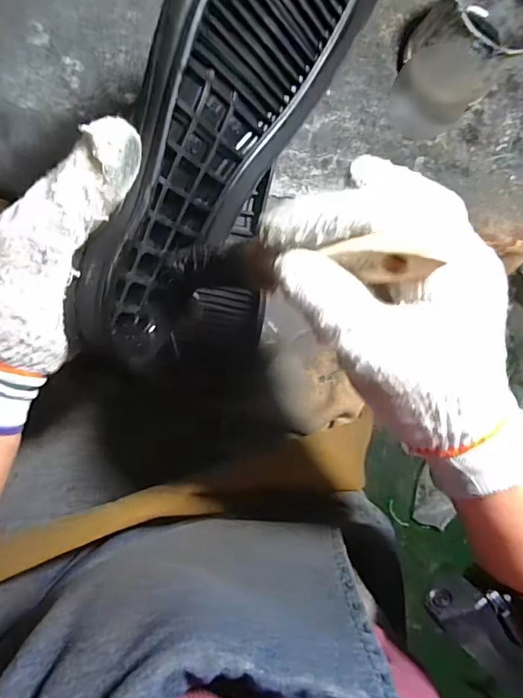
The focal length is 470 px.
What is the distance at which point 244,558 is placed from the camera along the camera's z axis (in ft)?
0.967

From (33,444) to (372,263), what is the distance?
335 mm

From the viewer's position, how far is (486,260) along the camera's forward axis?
22.4 cm

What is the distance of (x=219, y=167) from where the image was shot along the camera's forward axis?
10.50 inches

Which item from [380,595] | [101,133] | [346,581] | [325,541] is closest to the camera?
[101,133]

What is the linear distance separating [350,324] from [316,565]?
6.73 inches

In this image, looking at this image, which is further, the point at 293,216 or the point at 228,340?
the point at 228,340

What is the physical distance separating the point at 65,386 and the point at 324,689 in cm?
31.3

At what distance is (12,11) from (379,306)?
43.3 cm

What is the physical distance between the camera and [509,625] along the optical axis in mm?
278

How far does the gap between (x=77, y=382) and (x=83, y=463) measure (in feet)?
0.253

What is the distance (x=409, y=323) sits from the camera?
0.678 ft

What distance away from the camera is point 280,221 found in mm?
211

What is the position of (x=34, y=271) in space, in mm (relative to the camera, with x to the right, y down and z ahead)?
(-99, -34, 197)

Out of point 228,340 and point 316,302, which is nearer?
point 316,302

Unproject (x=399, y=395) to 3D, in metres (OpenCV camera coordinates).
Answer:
(0.059, 0.020, 0.207)

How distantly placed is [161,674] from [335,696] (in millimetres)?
70

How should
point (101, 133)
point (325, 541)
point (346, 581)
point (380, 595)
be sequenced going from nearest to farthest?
point (101, 133) < point (346, 581) < point (325, 541) < point (380, 595)

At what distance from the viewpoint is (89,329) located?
229 mm

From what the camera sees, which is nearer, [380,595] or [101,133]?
[101,133]

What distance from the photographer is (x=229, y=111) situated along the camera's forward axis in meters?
0.246

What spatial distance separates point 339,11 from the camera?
26.7 centimetres

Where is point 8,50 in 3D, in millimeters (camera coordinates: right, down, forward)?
(-221, -261, 391)
